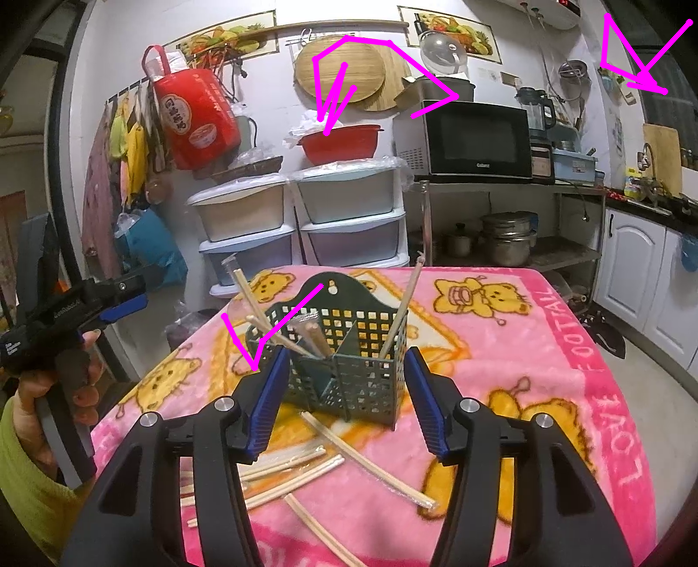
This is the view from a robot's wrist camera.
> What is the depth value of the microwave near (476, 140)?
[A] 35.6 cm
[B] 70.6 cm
[B] 70.6 cm
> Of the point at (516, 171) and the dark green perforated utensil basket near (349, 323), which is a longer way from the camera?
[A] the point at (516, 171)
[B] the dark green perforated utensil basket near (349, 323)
[A] the point at (516, 171)
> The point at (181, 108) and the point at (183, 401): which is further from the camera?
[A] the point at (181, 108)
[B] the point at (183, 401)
[A] the point at (181, 108)
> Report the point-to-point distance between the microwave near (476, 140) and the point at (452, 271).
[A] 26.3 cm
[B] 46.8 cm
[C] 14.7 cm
[B] 46.8 cm
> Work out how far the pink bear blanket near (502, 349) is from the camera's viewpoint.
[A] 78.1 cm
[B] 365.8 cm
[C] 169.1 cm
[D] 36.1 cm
[D] 36.1 cm
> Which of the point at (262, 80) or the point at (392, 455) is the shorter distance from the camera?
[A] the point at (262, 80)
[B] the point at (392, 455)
[B] the point at (392, 455)
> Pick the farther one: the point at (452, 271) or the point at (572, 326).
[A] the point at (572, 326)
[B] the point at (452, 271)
[B] the point at (452, 271)
